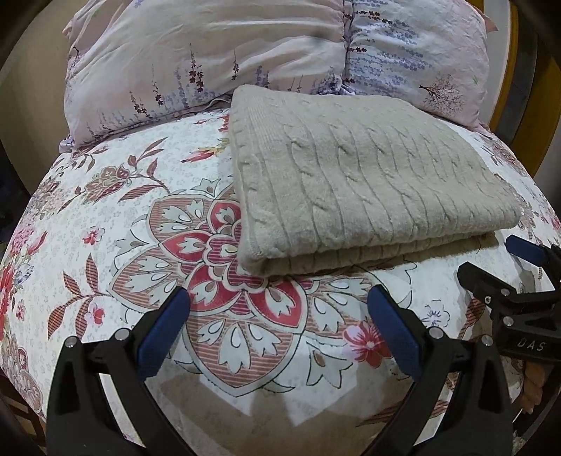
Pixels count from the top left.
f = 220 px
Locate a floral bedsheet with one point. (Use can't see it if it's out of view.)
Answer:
(106,216)
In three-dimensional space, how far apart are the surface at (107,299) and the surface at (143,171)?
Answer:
0.144 m
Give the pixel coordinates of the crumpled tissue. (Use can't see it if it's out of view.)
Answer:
can't see it
